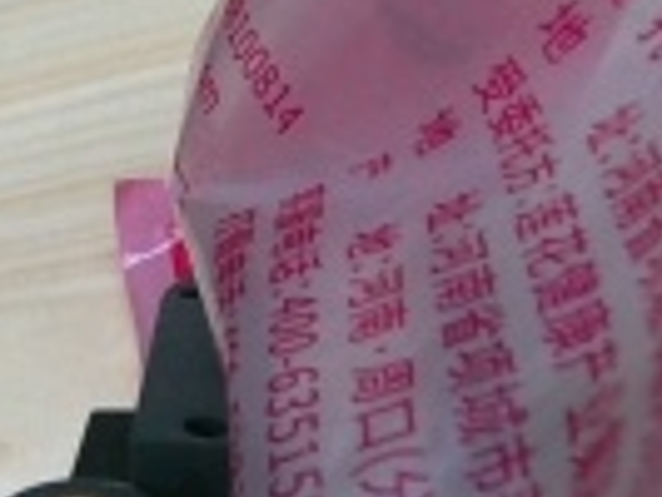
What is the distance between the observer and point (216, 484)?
0.281 ft

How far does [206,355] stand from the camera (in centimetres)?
10.1

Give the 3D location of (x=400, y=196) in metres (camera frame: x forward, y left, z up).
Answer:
(0.099, -0.006, 0.005)

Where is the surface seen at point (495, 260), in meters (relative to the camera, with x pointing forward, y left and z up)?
(0.091, -0.013, -0.001)

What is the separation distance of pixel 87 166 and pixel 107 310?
0.035 meters

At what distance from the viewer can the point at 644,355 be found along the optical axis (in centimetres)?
8.1

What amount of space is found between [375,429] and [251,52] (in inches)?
1.94

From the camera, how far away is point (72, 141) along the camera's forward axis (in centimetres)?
20.7

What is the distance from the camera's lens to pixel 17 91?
21.9 cm

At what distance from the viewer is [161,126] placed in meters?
0.206

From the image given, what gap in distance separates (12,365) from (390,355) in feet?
0.345

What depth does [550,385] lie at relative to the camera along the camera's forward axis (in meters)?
0.082

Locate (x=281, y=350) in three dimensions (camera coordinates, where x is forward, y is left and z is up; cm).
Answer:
(9.2, 0.4, -0.9)

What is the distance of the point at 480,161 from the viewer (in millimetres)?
98

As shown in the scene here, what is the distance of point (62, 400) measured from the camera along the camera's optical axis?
170mm
